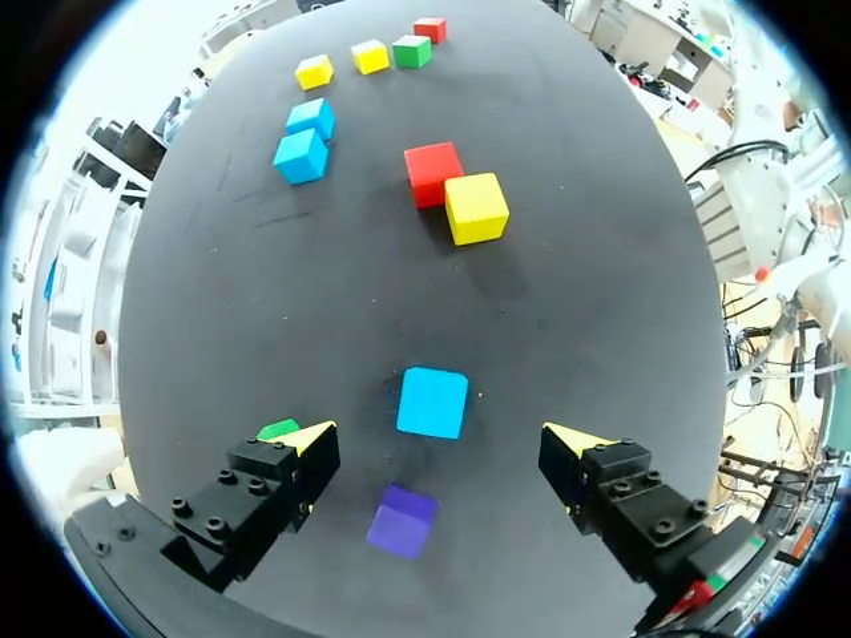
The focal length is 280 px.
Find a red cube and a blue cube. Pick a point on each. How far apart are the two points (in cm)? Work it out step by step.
Red cube: at (432, 162), depth ≈ 14.5 cm
Blue cube: at (432, 399), depth ≈ 12.9 cm
Difference in the image plane ≈ 13.1 cm
Depth difference = 14.5 − 12.9 = 1.6 cm
Straight-line distance = √(difference in the image plane² + depth difference²) = √(13.1² + 1.6²) = 13.2 cm
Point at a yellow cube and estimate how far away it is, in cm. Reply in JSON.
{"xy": [476, 209], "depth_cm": 13.9}
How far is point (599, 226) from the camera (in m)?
0.166
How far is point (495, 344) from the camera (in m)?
0.159
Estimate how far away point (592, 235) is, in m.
0.165
